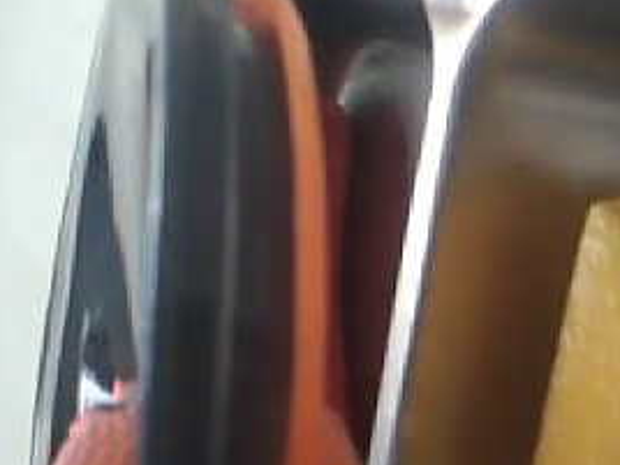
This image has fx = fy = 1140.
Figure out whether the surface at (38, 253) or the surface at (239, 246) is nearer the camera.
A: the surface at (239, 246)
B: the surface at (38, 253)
A
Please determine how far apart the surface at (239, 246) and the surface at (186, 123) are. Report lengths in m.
0.009 m
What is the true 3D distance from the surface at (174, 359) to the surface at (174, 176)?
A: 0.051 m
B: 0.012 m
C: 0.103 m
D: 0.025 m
B
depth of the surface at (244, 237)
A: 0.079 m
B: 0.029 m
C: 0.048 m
A
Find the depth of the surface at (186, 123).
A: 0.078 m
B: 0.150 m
A
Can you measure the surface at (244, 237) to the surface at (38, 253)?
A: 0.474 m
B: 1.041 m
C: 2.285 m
A
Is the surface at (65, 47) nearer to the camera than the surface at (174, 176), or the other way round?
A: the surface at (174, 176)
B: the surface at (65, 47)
A
